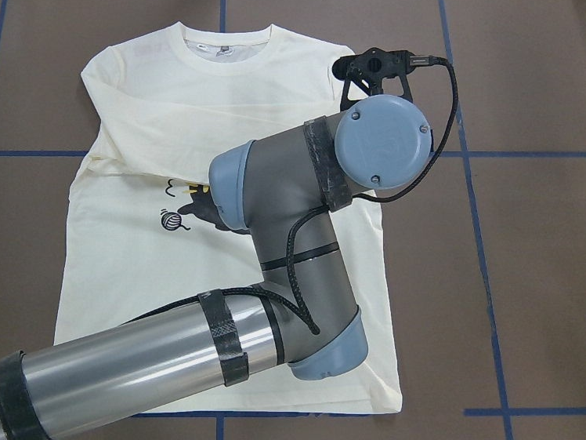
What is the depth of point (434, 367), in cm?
78.7
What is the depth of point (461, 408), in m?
0.764
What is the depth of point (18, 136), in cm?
90.3
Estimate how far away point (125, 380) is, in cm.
43.8
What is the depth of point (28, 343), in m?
0.789
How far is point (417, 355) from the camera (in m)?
0.790
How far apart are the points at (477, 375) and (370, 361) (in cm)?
15.6
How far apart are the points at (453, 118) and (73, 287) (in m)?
0.684
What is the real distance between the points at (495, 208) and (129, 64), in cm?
65.2
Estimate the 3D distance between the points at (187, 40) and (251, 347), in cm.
67.6
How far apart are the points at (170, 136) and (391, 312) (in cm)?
44.3
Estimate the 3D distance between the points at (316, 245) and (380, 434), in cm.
41.1
